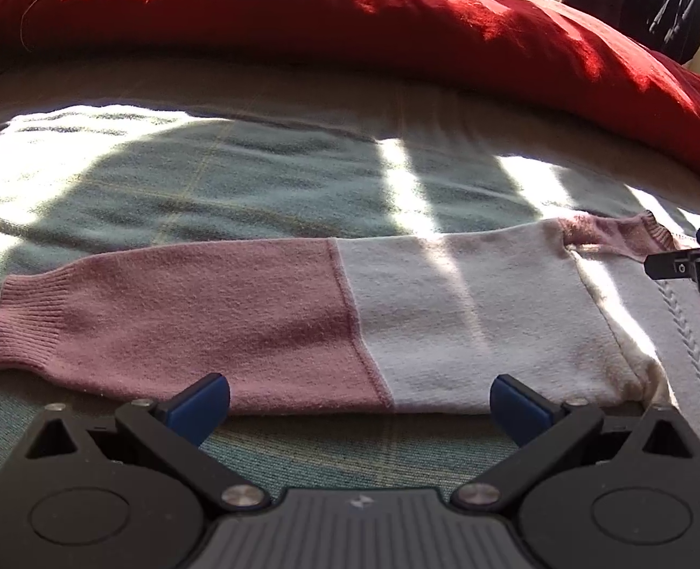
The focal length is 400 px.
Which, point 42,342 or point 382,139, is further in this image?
point 382,139

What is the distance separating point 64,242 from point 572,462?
298mm

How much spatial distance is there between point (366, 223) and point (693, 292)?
0.318 m

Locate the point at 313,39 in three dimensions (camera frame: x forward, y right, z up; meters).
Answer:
(0.421, -0.046, 0.297)

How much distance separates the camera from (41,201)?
0.813 feet

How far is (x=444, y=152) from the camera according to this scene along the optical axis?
36.4 centimetres

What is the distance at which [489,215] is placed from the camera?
1.001ft

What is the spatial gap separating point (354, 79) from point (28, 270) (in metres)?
0.407

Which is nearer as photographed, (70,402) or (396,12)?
(70,402)

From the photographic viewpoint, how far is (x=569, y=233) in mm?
284

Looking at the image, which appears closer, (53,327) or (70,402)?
(70,402)

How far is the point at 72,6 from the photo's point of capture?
0.377 metres

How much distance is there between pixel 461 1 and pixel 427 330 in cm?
46.5

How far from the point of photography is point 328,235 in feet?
0.871

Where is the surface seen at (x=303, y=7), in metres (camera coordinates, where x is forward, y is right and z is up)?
(0.399, -0.059, 0.333)

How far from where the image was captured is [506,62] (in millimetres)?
423

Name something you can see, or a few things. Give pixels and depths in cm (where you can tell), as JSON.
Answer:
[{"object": "pale green blanket", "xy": [204, 178], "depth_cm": 28.8}, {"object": "ribbed cuff", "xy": [5, 329]}, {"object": "long red duvet", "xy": [365, 22], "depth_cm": 40.7}]

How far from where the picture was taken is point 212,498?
0.192 ft
